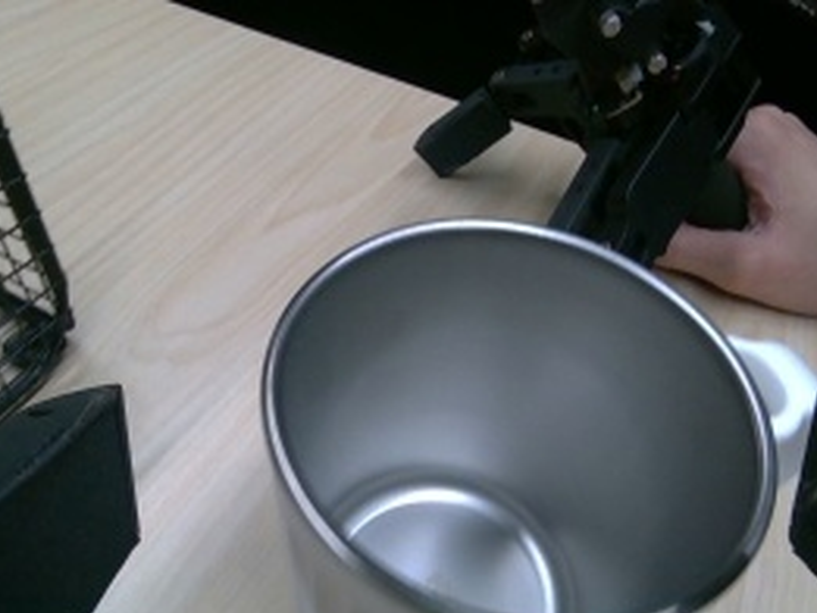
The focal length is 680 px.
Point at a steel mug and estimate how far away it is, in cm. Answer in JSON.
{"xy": [518, 486], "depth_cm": 18.6}
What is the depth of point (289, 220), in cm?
29.4
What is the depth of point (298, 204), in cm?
30.1
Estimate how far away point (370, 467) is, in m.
0.184
